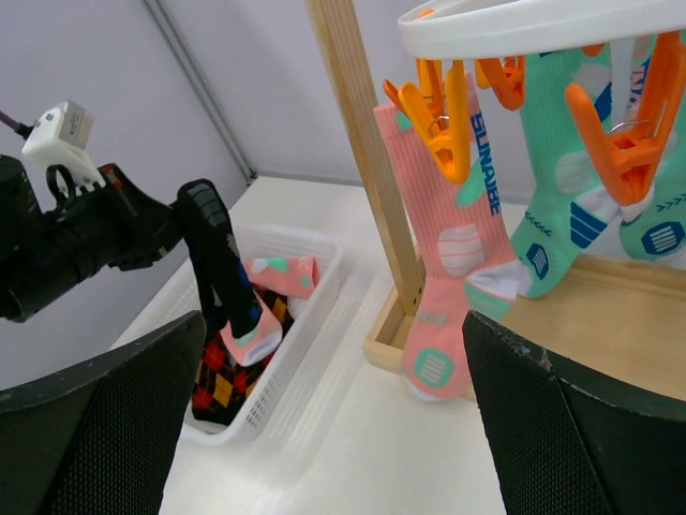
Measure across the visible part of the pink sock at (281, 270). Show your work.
Actual size: about 6.6 cm
Edge pixels: (281, 257), (282, 294)
Apparent size = sqrt((282 - 281)^2 + (294 - 257)^2) = 37 px
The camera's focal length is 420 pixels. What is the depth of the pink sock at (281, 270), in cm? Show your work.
Distance = focal length * actual size / apparent size = 420 * 6.6 / 37 = 74.9 cm
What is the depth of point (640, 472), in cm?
6.4
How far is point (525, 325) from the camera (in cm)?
58.0
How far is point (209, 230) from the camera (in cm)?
46.8
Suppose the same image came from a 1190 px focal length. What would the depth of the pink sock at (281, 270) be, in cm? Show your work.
Distance = focal length * actual size / apparent size = 1190 * 6.6 / 37 = 212.3 cm
